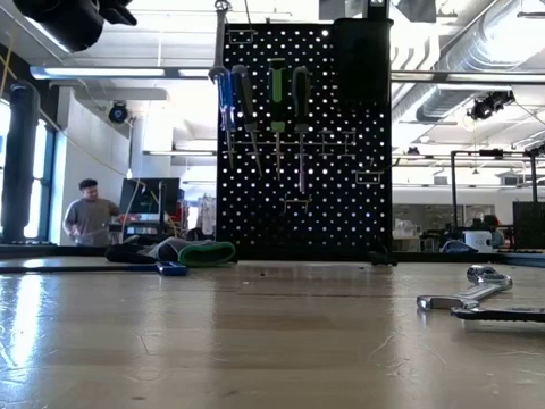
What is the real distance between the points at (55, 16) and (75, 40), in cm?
3.7
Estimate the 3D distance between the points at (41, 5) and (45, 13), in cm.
0.7
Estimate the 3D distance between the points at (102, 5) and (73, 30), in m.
0.038
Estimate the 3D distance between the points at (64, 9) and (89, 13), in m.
0.030
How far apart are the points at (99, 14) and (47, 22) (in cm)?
5.8
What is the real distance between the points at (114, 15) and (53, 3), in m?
0.053
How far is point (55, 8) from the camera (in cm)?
33.9
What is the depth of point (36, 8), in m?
0.341
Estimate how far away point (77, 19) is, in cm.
35.6
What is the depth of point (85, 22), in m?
0.365
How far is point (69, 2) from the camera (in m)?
0.339
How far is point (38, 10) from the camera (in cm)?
34.1
